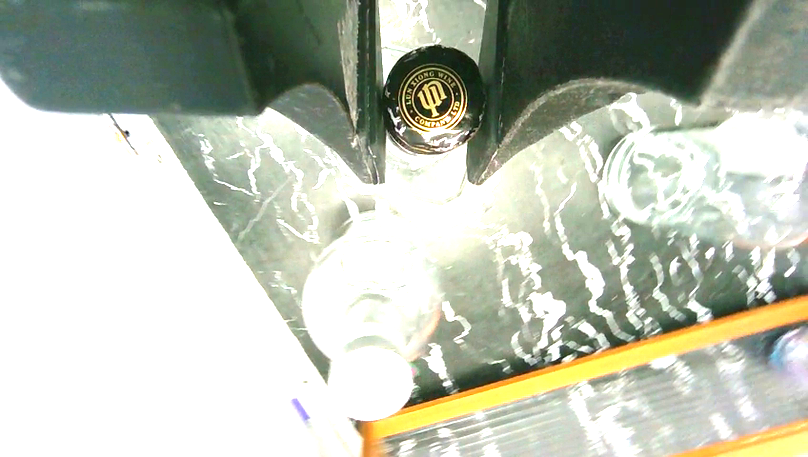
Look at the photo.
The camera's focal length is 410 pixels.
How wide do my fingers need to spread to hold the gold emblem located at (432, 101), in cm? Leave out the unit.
1.8
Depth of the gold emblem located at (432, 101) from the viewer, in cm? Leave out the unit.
11.1
